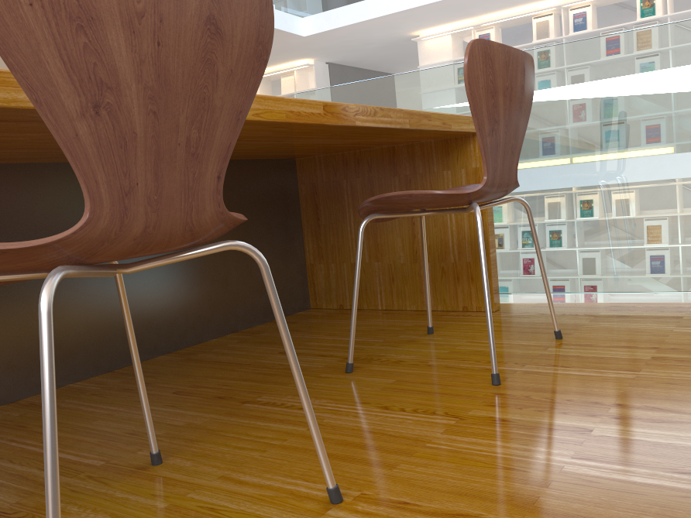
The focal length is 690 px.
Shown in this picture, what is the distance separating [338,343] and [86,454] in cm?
84

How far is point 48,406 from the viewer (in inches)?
24.0

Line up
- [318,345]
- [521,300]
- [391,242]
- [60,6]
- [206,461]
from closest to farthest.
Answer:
1. [60,6]
2. [206,461]
3. [318,345]
4. [391,242]
5. [521,300]

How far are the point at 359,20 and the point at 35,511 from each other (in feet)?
24.5

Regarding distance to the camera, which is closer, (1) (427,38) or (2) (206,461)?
(2) (206,461)

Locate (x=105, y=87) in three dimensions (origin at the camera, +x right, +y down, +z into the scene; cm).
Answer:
(-23, -16, 66)

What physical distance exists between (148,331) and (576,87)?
1.45 meters

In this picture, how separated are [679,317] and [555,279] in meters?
0.43

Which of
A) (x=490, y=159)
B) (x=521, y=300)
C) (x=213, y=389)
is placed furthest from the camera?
(x=521, y=300)

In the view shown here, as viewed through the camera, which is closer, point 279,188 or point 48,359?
point 48,359

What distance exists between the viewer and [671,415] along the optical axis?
1.12 meters

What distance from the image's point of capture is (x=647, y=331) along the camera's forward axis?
170cm

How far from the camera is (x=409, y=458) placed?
1.05 meters

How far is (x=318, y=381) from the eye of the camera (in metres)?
1.54

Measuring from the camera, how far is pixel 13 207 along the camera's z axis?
163 centimetres

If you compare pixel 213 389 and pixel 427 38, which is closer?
pixel 213 389

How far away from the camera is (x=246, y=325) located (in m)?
2.27

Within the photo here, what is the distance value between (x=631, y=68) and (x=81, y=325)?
168 cm

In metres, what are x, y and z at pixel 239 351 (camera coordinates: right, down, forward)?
(-0.30, 0.26, 1.94)

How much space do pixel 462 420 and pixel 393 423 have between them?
12cm

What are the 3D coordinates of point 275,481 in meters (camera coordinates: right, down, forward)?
(-0.10, 0.33, 1.01)

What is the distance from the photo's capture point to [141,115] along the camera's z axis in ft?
2.28

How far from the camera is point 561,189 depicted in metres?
2.12
